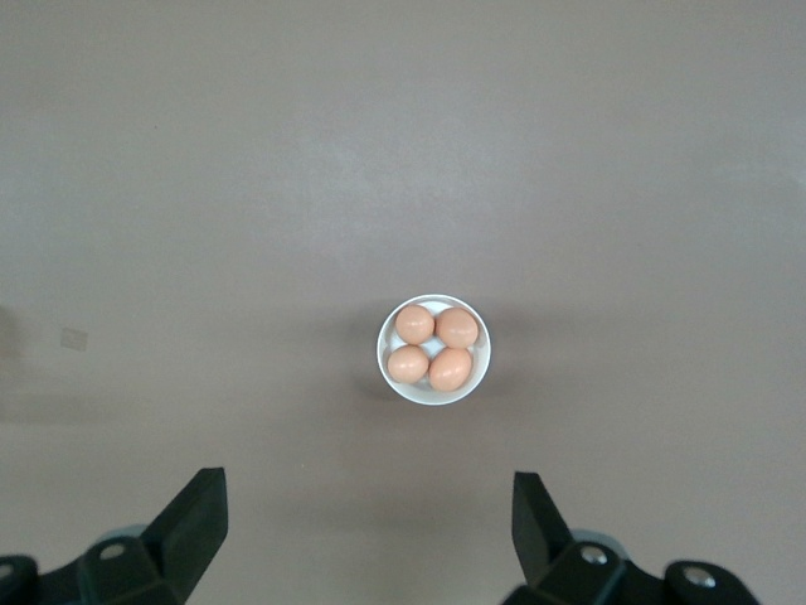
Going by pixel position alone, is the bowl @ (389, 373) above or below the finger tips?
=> The bowl @ (389, 373) appears above the finger tips in the picture.
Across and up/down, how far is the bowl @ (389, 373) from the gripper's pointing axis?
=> It's 0.3 centimeters to the left and 5.5 centimeters down in the gripper's frame.
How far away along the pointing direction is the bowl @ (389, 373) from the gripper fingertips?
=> 35.4 centimeters more.
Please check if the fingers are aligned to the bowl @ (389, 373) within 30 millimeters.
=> No
